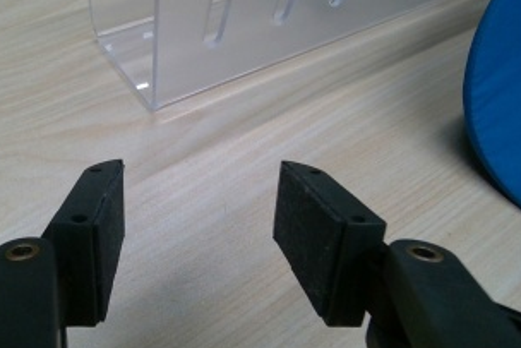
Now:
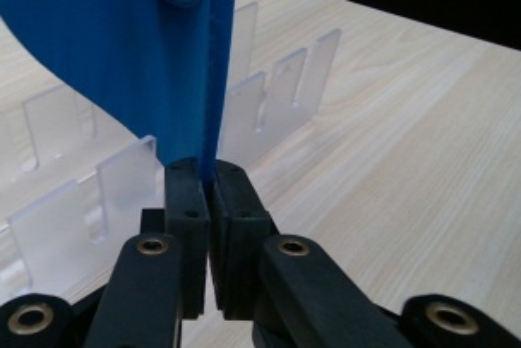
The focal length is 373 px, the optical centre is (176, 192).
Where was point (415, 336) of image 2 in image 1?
on the gripper
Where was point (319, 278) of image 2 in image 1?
on the gripper
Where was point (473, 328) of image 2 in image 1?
on the gripper
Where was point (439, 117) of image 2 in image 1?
out of view
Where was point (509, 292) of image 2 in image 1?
out of view
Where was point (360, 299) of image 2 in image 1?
on the gripper
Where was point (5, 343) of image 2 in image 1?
on the gripper
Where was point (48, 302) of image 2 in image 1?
on the gripper
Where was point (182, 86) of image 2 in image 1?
out of view
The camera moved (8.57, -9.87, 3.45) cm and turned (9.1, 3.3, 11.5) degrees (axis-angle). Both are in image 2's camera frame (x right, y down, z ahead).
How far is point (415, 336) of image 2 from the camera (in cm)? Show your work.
In image 1: it moves with the camera, so can't triangulate
Depth by eye ≈ 5.8 cm
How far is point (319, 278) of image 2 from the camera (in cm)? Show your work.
In image 1: it moves with the camera, so can't triangulate
Depth by eye ≈ 6.6 cm
